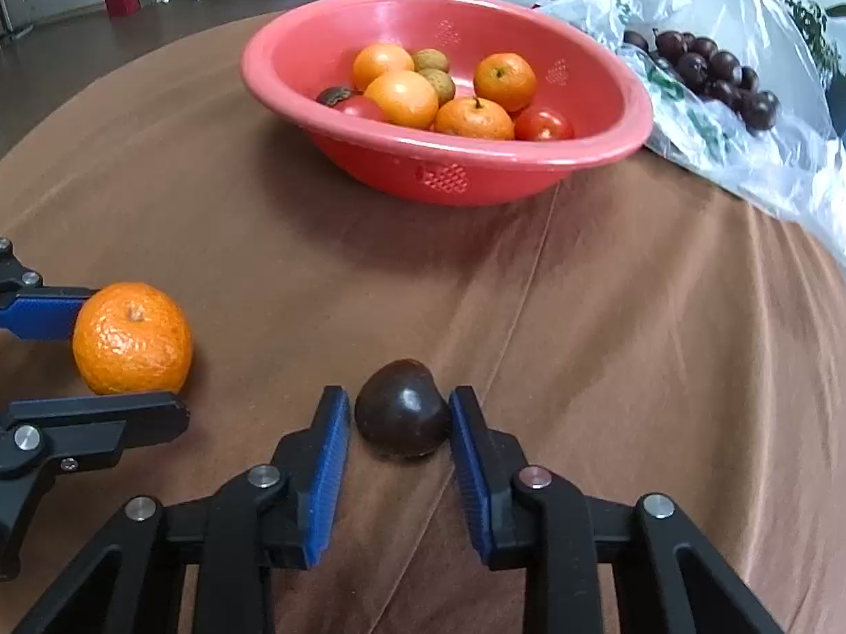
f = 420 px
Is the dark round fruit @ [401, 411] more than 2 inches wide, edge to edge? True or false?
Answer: false
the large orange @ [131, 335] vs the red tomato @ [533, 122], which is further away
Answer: the red tomato
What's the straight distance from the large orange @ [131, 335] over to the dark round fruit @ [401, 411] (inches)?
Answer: 3.1 inches
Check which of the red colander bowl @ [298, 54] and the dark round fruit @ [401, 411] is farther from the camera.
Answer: the red colander bowl
